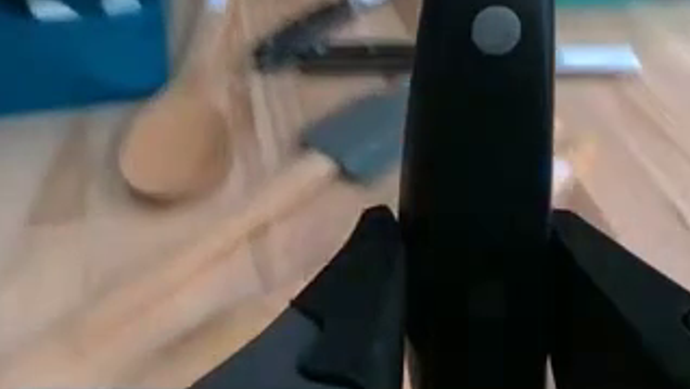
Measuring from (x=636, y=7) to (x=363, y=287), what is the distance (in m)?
0.549

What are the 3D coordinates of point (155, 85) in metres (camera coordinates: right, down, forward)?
(-0.124, -0.073, 0.473)

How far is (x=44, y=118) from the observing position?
46.2 centimetres

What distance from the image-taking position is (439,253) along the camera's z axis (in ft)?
0.304

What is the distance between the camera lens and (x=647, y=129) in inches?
16.97

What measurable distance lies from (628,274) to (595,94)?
41.3 centimetres

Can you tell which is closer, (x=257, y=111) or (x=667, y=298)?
(x=667, y=298)

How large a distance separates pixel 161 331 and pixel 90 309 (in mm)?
36

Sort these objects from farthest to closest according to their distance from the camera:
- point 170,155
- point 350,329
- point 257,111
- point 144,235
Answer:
point 257,111 > point 170,155 > point 144,235 > point 350,329

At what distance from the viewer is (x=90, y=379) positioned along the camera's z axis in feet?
1.049

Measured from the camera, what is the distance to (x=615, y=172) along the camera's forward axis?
0.401 m

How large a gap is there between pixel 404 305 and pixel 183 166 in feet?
1.120

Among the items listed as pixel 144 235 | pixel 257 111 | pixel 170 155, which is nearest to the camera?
pixel 144 235

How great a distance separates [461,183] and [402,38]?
17.67 inches

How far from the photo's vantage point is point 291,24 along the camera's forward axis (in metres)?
0.516

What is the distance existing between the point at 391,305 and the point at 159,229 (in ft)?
1.059

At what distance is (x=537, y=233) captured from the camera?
9.2 centimetres

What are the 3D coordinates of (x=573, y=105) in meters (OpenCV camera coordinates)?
(0.152, -0.059, 0.452)

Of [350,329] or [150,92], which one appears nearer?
[350,329]

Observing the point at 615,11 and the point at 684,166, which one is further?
the point at 615,11

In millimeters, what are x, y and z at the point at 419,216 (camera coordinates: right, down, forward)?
(10, 3, 93)

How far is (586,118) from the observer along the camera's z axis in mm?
441

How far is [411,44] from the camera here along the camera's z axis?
489mm
